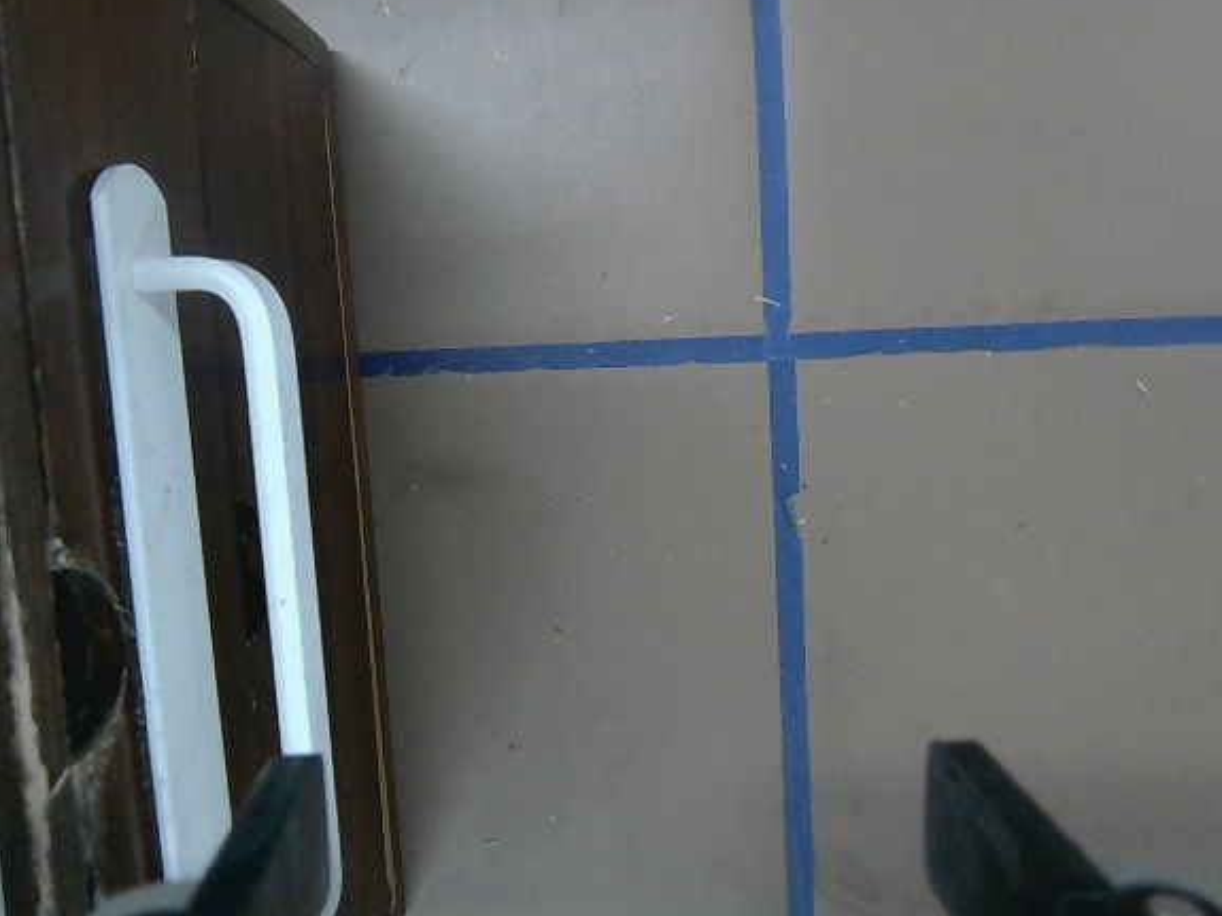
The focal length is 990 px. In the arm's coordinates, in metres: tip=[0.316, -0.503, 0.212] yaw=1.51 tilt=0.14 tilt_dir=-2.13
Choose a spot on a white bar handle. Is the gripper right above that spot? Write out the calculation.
White bar handle: at (143, 279)
Where the gripper would land: (651, 542)
Error right in the picture ≈ -0.103 m
Error up in the picture ≈ 0.086 m
Picture right, in the arm's axes = (cos(yaw), sin(yaw)) = (cos(1.51), sin(1.51)) = (0.061, 0.998)
Picture up, in the arm's axes = (-sin(yaw), cos(yaw)) = (-0.998, 0.061)
Move = error right × picture right + error up × picture up = -0.103 × (0.061, 0.998) + 0.086 × (-0.998, 0.061) = (-0.092, -0.098) m
Target = tip + move = (0.316, -0.503) + (-0.092, -0.098) = (0.224, -0.601) m
Distance to move = √((-0.092)² + (-0.098)²) = 0.134 m
Lined up (within 0.02 m)? 0.134 ≥ 0.02, so no
